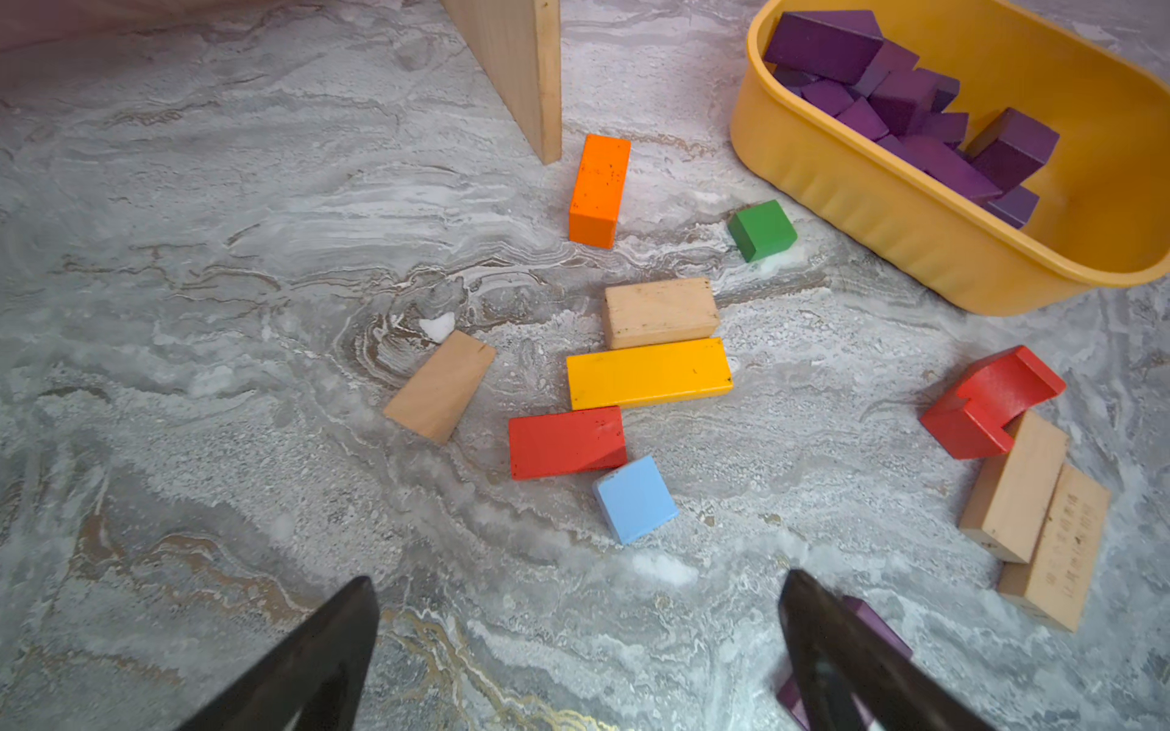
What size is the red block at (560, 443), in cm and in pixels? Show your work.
Real span ~ 5.9 cm
Endpoints: (510, 450), (624, 436)
Apparent span = sqrt((624 - 510)**2 + (450 - 436)**2) = 115 px
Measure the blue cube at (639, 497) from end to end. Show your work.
Real span ~ 3.1 cm
Endpoints: (605, 515), (665, 485)
Apparent span = sqrt((665 - 605)**2 + (515 - 485)**2) = 67 px
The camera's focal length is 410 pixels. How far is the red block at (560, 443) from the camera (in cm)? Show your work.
Distance = focal length * real span / apparent span = 410 * 5.9 / 115 = 21.0 cm
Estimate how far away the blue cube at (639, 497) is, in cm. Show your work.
Distance = focal length * real span / apparent span = 410 * 3.1 / 67 = 19.0 cm
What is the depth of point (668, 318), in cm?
22.2
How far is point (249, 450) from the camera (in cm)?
22.3
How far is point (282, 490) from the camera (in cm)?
21.7
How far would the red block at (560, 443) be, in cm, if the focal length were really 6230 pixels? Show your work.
Distance = focal length * real span / apparent span = 6230 * 5.9 / 115 = 319.6 cm
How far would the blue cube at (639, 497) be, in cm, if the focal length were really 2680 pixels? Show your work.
Distance = focal length * real span / apparent span = 2680 * 3.1 / 67 = 124.0 cm
